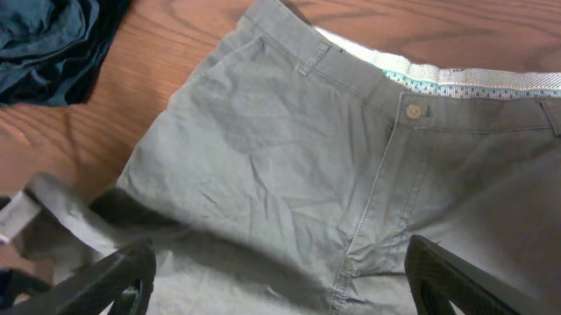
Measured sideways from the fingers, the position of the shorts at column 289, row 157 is 0.01 m right.
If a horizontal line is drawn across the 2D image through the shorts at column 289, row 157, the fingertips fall below it.
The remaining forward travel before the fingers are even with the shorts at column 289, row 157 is 0.20 m.
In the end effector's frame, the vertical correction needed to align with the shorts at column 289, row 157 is 0.05 m down.
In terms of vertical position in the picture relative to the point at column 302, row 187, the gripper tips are further down.
